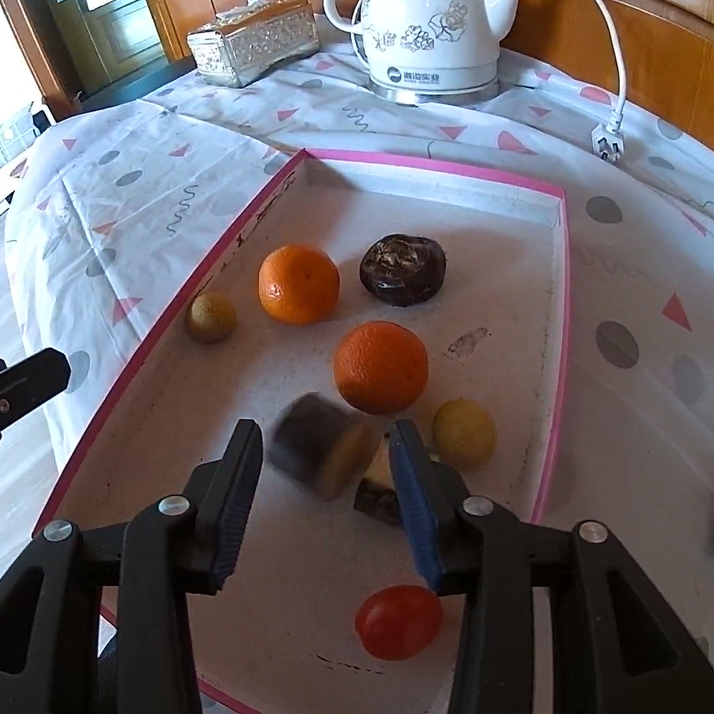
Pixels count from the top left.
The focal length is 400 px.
**Question:** Find the depth of the white electric kettle. Measure in millimetres. A rough figure will do. Tell me briefly.
**Answer:** 282 mm.

**Question:** Not the length, the width: how wide is the dark fruit (millimetres)? A rough figure will do. Tell me briefly.
**Answer:** Around 44 mm, I'd say.

**Question:** which is deeper the silver tissue box or the pink-rimmed tray
Tell me briefly.
**Answer:** The silver tissue box, by depth.

**Question:** Do you think the dark fruit or the red tomato is closer to the camera? Tell me briefly.
**Answer:** The red tomato.

